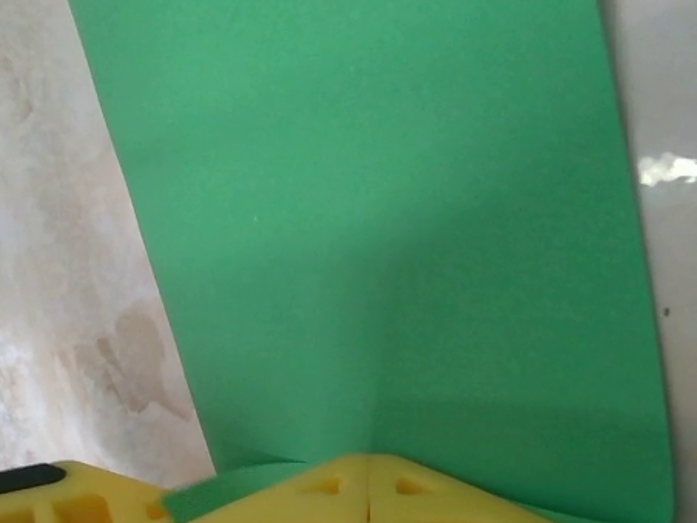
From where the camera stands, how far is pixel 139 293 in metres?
0.14

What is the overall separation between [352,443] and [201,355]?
4.4 cm

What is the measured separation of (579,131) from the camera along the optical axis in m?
0.06

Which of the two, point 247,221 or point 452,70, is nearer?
point 452,70

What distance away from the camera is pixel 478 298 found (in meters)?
0.07

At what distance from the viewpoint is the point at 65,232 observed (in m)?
0.17

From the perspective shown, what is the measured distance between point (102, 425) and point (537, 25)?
0.17m

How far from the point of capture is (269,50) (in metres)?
0.09

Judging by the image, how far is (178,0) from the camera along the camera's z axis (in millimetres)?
104

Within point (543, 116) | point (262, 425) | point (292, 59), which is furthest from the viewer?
point (262, 425)

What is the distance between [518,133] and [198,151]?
65 mm

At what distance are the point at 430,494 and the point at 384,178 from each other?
0.04 metres

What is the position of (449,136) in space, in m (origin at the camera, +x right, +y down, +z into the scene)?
(0.012, -0.015, 0.071)

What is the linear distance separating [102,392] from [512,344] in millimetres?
138

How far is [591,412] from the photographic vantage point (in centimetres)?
6.5

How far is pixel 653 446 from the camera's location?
2.41 inches

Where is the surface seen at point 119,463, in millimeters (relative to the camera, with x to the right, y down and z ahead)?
(-66, 58, 176)

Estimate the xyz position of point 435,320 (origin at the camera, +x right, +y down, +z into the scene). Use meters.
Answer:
(0.011, 0.008, 0.079)

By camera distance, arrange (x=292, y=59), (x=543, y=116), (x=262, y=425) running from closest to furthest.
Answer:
(x=543, y=116)
(x=292, y=59)
(x=262, y=425)

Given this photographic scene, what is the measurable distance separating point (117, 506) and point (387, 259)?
2.45 inches

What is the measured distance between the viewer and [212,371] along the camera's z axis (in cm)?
12.5

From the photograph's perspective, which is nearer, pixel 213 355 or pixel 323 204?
pixel 323 204

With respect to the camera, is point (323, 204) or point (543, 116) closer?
point (543, 116)
